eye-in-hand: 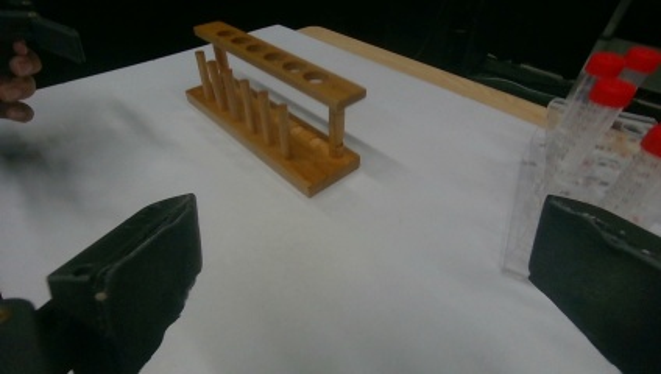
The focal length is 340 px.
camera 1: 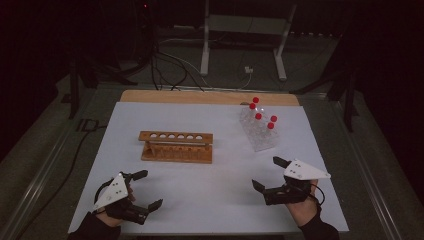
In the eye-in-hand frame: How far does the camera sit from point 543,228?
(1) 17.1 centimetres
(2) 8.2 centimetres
2
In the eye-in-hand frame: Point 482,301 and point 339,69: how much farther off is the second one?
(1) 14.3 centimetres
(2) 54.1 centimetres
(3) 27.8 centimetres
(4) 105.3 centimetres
3
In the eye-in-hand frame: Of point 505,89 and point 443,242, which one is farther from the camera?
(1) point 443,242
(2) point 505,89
2
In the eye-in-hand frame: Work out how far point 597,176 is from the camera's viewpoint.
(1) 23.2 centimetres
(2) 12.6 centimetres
1
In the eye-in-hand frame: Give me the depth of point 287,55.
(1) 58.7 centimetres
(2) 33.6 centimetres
2
